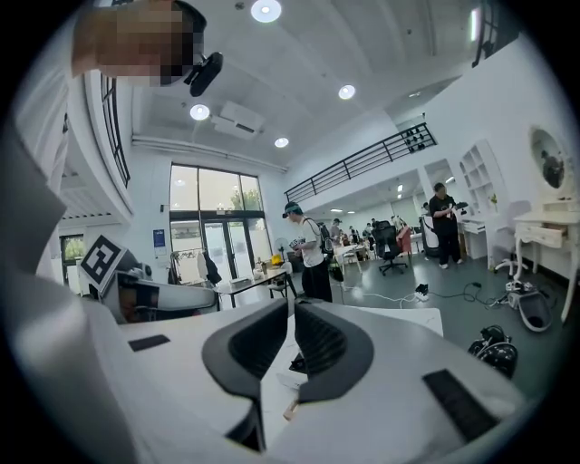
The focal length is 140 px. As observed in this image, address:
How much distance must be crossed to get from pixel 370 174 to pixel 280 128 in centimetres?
339.1

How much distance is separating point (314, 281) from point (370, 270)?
2.16 meters

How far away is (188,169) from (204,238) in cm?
239.0

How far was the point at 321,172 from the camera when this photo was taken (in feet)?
16.01

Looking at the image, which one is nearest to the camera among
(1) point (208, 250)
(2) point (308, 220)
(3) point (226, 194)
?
(2) point (308, 220)

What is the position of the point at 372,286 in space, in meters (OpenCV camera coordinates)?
(1.469, 1.040, 2.170)

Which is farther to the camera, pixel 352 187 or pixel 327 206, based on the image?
pixel 327 206

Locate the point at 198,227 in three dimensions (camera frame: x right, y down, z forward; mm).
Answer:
(-2867, -82, 3792)

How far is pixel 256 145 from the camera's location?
4624 mm

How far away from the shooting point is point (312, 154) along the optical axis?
5.13 metres

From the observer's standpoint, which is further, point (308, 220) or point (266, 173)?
point (266, 173)

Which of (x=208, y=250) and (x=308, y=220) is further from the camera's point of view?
(x=208, y=250)

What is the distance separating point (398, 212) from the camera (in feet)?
13.95

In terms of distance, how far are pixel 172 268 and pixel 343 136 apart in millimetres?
6794

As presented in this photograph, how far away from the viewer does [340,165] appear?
442.4 centimetres

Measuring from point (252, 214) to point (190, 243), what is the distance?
244.9 centimetres

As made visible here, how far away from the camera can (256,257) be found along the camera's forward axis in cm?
496.8

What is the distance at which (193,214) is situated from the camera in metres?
3.66

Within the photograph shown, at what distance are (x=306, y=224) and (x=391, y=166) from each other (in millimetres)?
3657

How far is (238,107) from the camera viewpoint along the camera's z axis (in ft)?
9.88

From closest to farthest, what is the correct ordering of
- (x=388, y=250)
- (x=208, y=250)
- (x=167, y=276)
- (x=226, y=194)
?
1. (x=388, y=250)
2. (x=167, y=276)
3. (x=208, y=250)
4. (x=226, y=194)

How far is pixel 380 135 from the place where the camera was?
336.7 cm

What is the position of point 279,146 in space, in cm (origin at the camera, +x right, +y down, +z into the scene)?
(-43.8, -317.1, 472.8)
